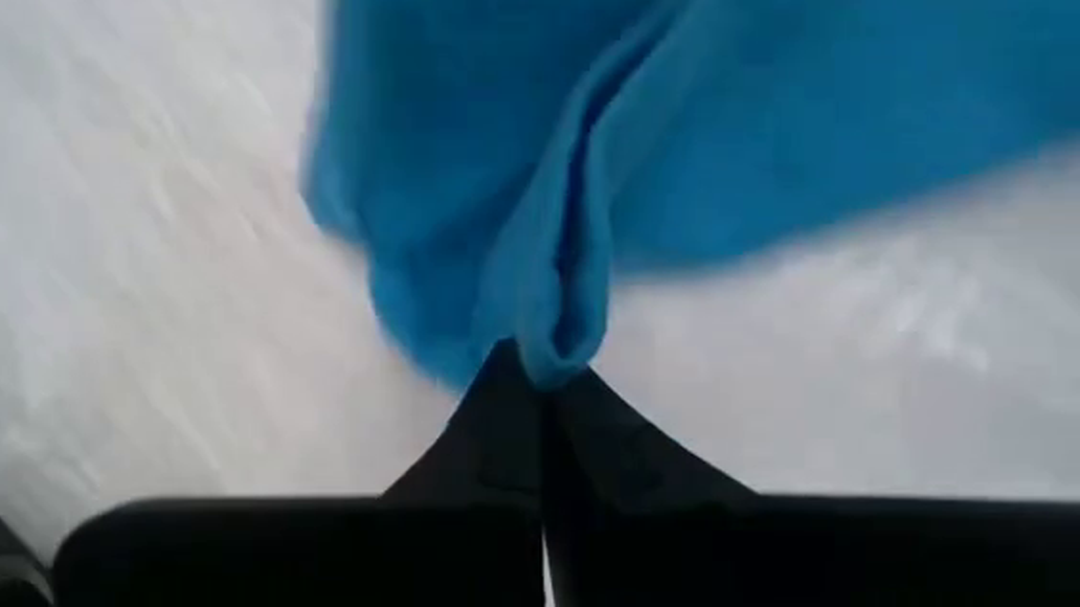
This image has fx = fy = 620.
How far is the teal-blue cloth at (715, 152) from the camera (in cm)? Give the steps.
True span ≈ 18.4 cm
Opposite edges: (311, 152), (1038, 152)
Span in the image = 1038 − 311 = 727 px
Distance from the camera = focal length × true span / span in the image = 620 × 18.4 / 727 = 15.7 cm
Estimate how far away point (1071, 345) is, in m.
0.142
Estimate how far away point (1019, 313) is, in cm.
14.5
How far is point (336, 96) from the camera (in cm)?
17.5
